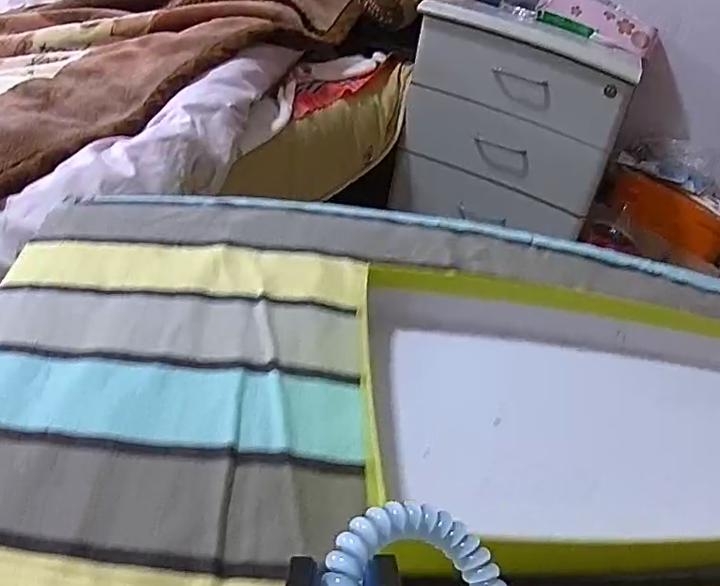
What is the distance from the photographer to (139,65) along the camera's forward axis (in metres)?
0.796

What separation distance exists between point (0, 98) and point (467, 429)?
2.707ft

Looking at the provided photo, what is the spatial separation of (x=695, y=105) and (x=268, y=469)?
55.71 inches

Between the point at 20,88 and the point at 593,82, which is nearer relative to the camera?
the point at 20,88

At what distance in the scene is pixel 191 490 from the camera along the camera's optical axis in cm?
20.8

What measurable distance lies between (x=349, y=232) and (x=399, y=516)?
0.880 ft

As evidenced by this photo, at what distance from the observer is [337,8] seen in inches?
42.09

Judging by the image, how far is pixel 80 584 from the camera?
167 millimetres

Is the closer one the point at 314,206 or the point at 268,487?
the point at 268,487

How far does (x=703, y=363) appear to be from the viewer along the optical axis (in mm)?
331

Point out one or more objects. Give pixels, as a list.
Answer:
- green tray (611,535)
- light blue spiral hair tie (475,578)

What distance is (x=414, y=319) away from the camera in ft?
0.998

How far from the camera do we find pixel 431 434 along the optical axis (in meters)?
0.249

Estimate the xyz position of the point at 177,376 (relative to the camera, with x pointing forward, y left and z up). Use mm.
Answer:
(255, 84, -36)

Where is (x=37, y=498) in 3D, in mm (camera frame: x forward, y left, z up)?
(191, 128, -75)

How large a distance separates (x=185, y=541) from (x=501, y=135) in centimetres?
97.8

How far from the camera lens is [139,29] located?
937 mm

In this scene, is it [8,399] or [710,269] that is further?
[710,269]
